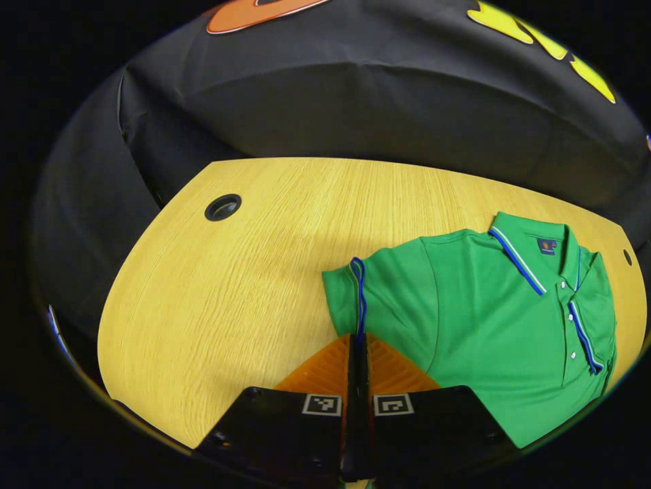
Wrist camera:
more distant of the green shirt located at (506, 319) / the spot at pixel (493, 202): The spot at pixel (493, 202).
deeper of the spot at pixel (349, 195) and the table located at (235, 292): The spot at pixel (349, 195).
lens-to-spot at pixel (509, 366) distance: 10.0 cm.
